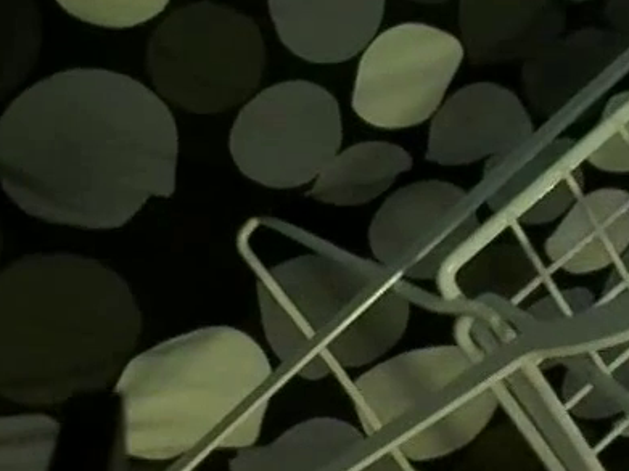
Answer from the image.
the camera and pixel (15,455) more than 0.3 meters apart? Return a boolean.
true
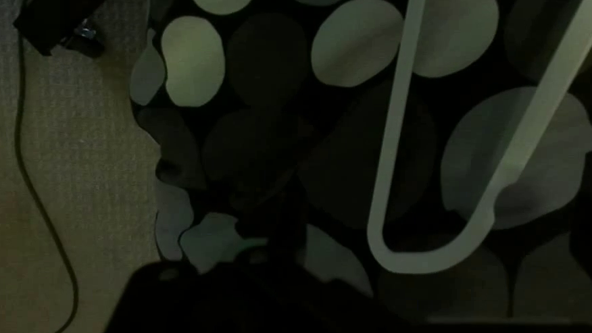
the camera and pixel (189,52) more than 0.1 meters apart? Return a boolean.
true
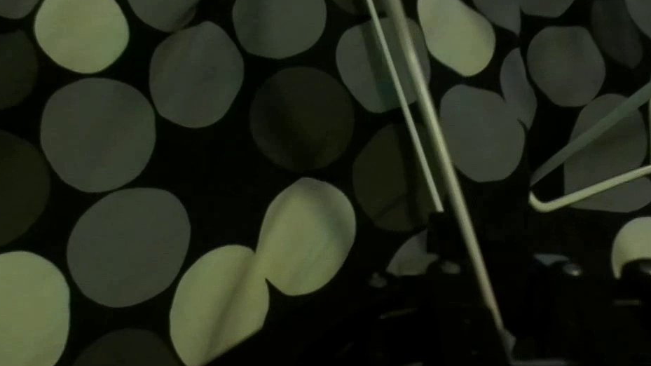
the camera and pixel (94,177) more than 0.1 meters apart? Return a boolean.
true
